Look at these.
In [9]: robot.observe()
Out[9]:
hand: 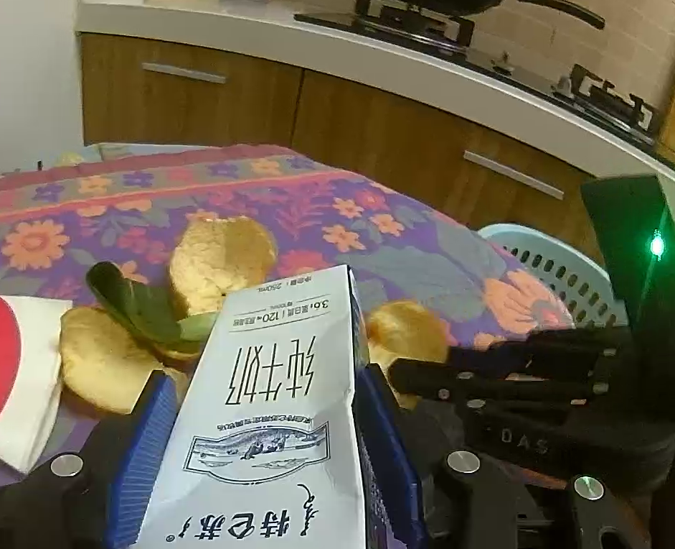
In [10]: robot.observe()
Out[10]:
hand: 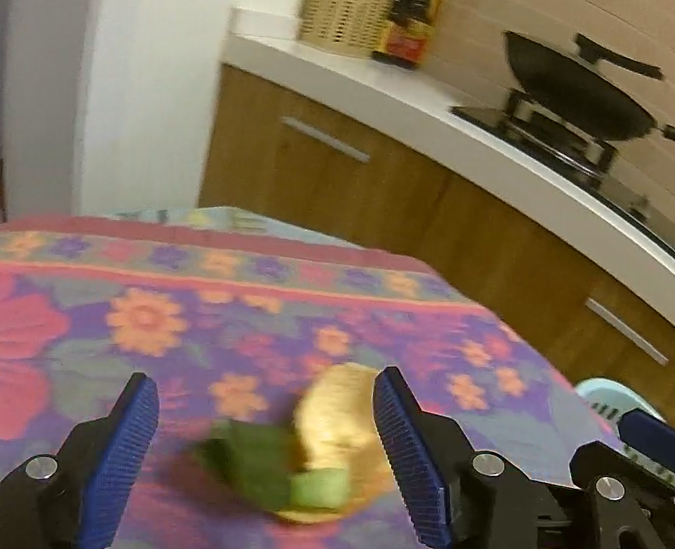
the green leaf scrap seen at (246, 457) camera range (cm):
17
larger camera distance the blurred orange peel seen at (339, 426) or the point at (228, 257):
point at (228, 257)
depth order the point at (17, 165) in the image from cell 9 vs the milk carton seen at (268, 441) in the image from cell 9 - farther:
point at (17, 165) in the image from cell 9
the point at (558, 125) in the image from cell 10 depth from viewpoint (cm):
68
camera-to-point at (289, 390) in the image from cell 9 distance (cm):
12
